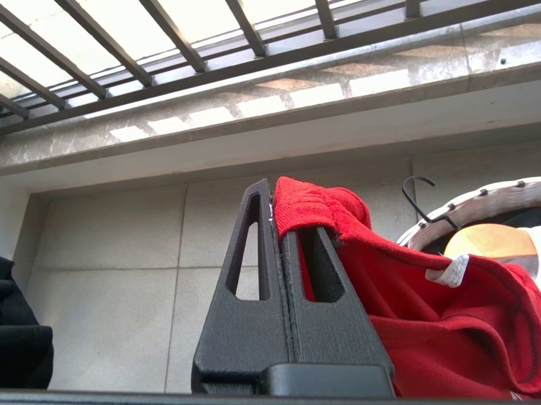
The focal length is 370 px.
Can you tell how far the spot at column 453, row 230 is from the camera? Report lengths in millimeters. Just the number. 520
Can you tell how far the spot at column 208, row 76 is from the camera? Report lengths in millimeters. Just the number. 737
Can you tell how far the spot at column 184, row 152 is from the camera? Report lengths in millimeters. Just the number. 885
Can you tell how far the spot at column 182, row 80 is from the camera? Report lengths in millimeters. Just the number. 752
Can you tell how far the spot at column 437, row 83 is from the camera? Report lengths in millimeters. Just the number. 629
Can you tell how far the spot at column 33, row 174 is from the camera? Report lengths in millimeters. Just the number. 1035
